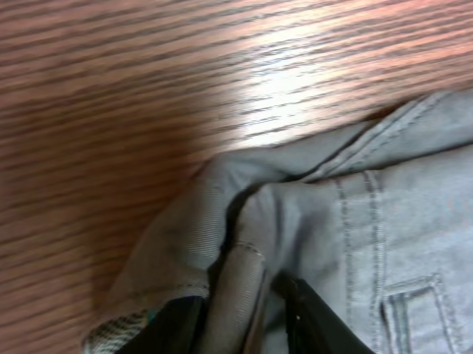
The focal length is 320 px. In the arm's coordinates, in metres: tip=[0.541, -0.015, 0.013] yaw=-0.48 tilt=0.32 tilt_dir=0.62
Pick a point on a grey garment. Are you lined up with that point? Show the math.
Grey garment: at (402, 206)
Where the gripper would land: (248, 290)
Gap right in the picture ≈ 0.054 m
Gap up in the picture ≈ 0.021 m
Picture right, in the arm's axes = (cos(yaw), sin(yaw)) = (cos(-0.48), sin(-0.48)) = (0.887, -0.462)
Picture up, in the arm's axes = (-sin(yaw), cos(yaw)) = (0.462, 0.887)
Move = gap right × picture right + gap up × picture up = 0.054 × (0.887, -0.462) + 0.021 × (0.462, 0.887) = (0.058, -0.006) m
Goal = tip + move = (0.541, -0.015) + (0.058, -0.006) = (0.599, -0.021) m
Distance to move = √(0.058² + (-0.006)²) = 0.058 m
Lined up (within 0.02 m)? 0.058 ≥ 0.02, so no
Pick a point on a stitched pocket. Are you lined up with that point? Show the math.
Stitched pocket: at (422, 328)
Where the gripper would land: (248, 290)
Gap right in the picture ≈ 0.068 m
Gap up in the picture ≈ -0.027 m
Picture right, in the arm's axes = (cos(yaw), sin(yaw)) = (cos(-0.48), sin(-0.48)) = (0.887, -0.462)
Picture up, in the arm's axes = (-sin(yaw), cos(yaw)) = (0.462, 0.887)
Move = gap right × picture right + gap up × picture up = 0.068 × (0.887, -0.462) + (-0.027) × (0.462, 0.887) = (0.048, -0.055) m
Goal = tip + move = (0.541, -0.015) + (0.048, -0.055) = (0.589, -0.070) m
Distance to move = √(0.048² + (-0.055)²) = 0.073 m
Lined up (within 0.02 m)? 0.073 ≥ 0.02, so no
